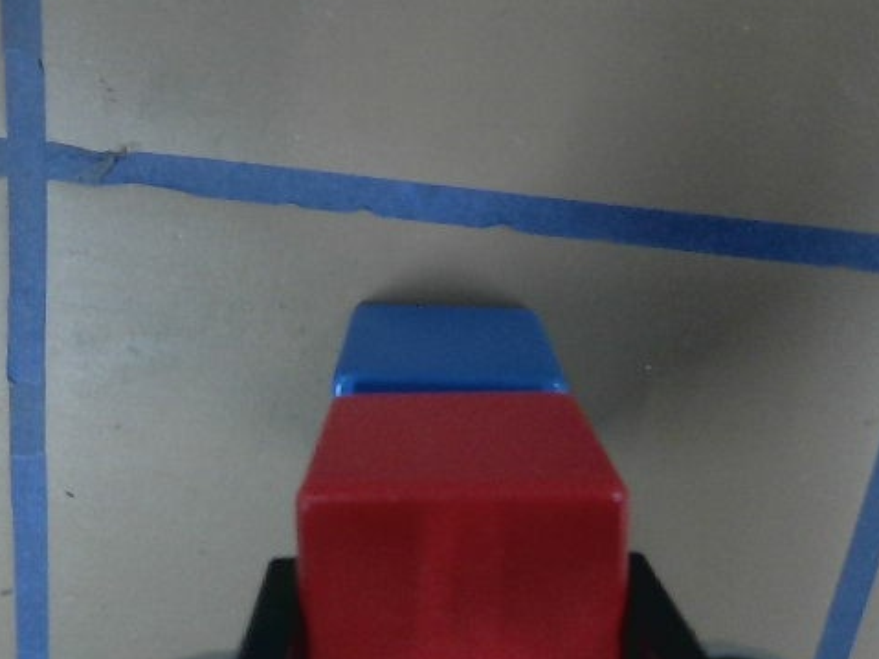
Find the distance between the red block at column 463, row 518 and the camera.
141 mm.

I need to point straight at the blue block at column 400, row 347. How much left/right, how much up/down?
Left 10 mm, up 42 mm.

Vertical misalignment, gripper frame, to the red block at column 463, row 518: how much and which way?
Up 23 mm.

Along the gripper's forward direction, how far do the fingertips have left to the blue block at column 400, row 347?
38 mm.

